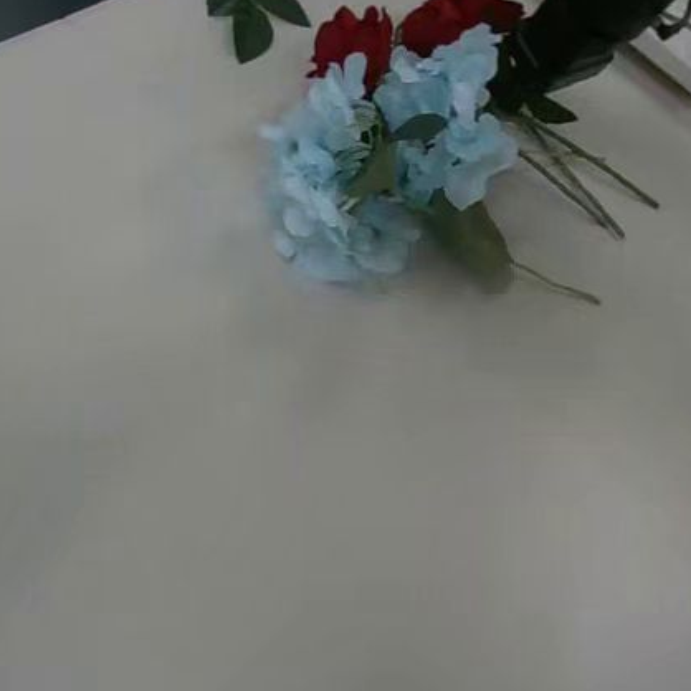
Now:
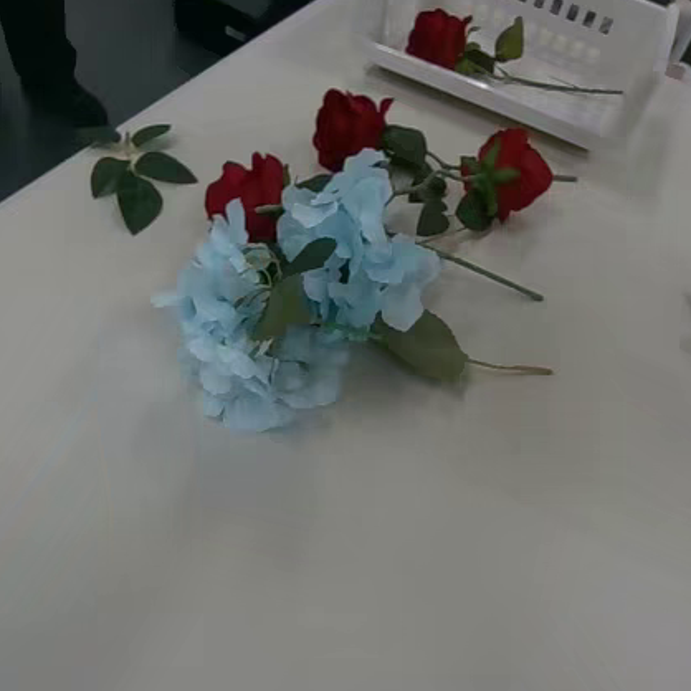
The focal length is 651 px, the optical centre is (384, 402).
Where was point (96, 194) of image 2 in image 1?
[211, 12]
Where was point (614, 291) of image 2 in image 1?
[678, 243]
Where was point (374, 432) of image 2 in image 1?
[426, 310]
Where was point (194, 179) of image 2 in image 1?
[306, 20]
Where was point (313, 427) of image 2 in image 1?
[372, 291]
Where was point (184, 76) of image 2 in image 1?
out of view
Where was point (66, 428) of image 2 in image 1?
[151, 232]
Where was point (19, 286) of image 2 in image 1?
[126, 85]
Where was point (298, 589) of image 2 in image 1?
[330, 427]
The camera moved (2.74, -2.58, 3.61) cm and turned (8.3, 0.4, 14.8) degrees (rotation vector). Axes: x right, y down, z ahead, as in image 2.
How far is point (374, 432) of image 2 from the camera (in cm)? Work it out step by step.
Same point in image 1: (426, 310)
Lens distortion: small
Without the rotation = (426, 310) rotated by (-8.3, -0.4, -14.8) degrees = (408, 397)
Parallax in y = 397 - 432 = -35 px
Pixels from centre = 397 - 402 = -5 px
Depth = (focal length * move down - pixels from centre * move ahead) / parallax = (651 * (-2.58) - (-5) * 3.61) / (-35) = (-1679.58 - (-18.05)) / (-35) = -1661.53 / (-35) = 47.5 cm
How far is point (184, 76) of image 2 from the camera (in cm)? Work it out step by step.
Same point in image 1: out of view, so can't triangulate
Depth ≈ 216.3 cm
